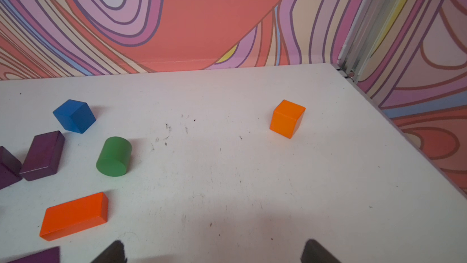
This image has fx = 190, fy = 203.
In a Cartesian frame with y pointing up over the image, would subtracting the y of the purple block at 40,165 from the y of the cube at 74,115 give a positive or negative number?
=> positive
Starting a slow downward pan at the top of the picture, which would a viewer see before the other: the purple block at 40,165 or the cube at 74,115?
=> the cube
